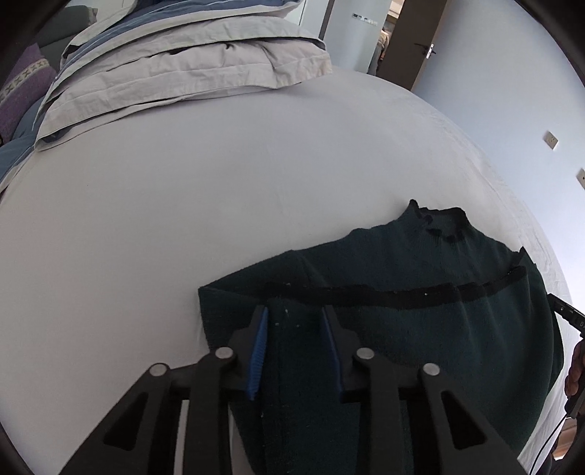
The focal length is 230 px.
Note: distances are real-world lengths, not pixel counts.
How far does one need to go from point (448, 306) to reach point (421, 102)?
1.04m

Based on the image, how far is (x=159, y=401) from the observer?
0.05 meters

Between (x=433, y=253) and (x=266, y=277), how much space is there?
0.17 metres

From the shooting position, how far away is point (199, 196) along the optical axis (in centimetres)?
19.8

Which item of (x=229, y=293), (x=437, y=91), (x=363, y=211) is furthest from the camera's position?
(x=437, y=91)

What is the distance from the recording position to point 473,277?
0.637 ft

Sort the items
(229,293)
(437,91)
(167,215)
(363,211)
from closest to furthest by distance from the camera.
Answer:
(229,293)
(167,215)
(363,211)
(437,91)

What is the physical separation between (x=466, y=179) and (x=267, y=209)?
0.47 metres

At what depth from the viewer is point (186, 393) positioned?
62 mm

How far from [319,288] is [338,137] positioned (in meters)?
0.27

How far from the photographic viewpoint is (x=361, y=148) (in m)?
0.32

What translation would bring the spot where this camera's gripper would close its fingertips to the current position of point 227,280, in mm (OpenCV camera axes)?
(-42, -15, 13)

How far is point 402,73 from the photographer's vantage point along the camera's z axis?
1588 mm

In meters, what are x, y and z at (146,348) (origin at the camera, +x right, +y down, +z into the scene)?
(-0.097, 0.065, 0.116)

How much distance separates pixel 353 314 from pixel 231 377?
100 millimetres

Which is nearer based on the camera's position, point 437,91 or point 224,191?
point 224,191

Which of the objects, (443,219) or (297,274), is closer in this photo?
(297,274)

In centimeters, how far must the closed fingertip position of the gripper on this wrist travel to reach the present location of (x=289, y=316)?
0.5

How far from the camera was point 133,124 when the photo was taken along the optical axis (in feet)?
0.89

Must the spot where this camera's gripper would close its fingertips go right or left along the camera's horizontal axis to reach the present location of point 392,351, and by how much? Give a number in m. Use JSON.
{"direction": "right", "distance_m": 0.068}

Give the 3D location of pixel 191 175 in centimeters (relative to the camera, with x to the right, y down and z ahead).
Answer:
(-10.8, -8.1, 21.3)

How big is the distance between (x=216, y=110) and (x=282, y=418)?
42.0 centimetres

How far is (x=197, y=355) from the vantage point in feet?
0.40

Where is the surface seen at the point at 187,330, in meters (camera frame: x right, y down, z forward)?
(-0.069, 0.053, 0.130)

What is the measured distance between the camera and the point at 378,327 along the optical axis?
141 mm

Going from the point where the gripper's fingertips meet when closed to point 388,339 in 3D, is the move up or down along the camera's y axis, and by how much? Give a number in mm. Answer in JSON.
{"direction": "down", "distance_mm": 26}

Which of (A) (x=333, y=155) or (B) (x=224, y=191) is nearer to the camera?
(B) (x=224, y=191)
